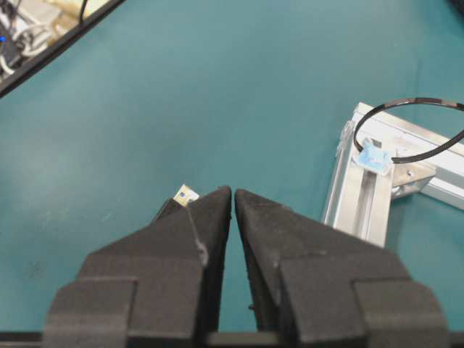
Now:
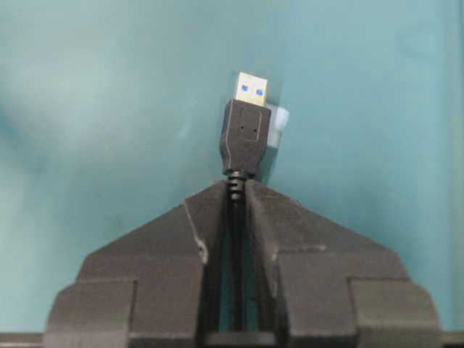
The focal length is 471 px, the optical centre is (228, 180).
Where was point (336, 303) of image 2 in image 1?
on the gripper
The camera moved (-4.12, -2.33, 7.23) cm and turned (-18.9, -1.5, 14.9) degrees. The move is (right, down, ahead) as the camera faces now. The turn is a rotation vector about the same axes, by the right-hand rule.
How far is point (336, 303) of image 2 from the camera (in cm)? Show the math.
Match in image 1: it moves with the camera, so can't triangulate
Depth ~ 7.0 cm
